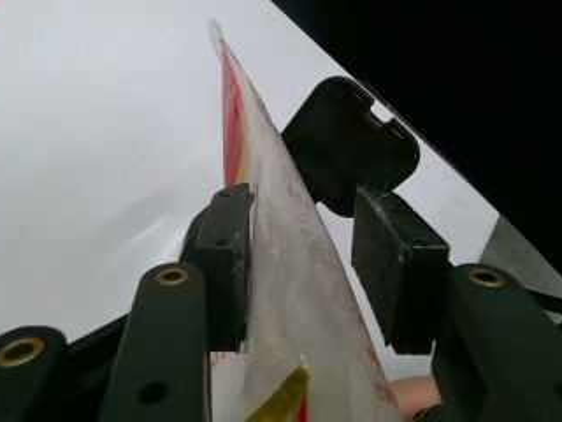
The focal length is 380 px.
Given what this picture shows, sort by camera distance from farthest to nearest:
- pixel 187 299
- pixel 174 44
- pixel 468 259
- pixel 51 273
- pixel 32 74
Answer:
pixel 468 259 > pixel 174 44 > pixel 32 74 > pixel 51 273 > pixel 187 299

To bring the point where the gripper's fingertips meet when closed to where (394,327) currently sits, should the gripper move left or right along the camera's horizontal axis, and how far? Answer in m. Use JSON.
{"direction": "right", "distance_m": 0.019}

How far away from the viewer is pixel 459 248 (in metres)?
0.418

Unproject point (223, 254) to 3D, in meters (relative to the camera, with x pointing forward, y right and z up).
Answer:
(0.076, -0.012, -0.009)

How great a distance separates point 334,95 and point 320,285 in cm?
15.8

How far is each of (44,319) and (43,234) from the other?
5.8 cm

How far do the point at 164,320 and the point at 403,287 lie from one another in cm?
4.8

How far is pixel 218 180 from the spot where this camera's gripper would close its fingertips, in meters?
0.233

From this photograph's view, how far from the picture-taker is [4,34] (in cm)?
31.1

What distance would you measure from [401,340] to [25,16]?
1.329 feet

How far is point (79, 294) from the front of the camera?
0.820ft

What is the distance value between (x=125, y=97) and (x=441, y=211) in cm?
34.8

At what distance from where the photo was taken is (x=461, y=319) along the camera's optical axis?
68 mm

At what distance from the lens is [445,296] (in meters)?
0.076

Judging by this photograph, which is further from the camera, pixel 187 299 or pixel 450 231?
pixel 450 231

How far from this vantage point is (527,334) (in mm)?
61

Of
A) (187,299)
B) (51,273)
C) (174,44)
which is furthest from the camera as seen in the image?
(174,44)

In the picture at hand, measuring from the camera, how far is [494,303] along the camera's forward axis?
0.223 feet

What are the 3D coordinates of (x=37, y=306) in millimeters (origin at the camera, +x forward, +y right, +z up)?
(237, -156, -61)

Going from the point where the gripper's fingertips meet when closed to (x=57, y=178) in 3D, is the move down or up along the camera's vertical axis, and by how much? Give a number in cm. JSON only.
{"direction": "up", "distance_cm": 2.6}

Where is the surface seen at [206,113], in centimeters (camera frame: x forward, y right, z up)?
(36.2, -7.2, 9.3)

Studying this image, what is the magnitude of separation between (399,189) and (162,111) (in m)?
0.259

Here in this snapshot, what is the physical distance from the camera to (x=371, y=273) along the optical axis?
0.315 feet

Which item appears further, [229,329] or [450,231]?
[450,231]

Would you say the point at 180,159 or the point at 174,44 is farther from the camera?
the point at 174,44

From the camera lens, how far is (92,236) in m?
0.270

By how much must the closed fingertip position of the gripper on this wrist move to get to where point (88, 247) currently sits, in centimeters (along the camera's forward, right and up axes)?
(15.4, -14.3, -2.4)
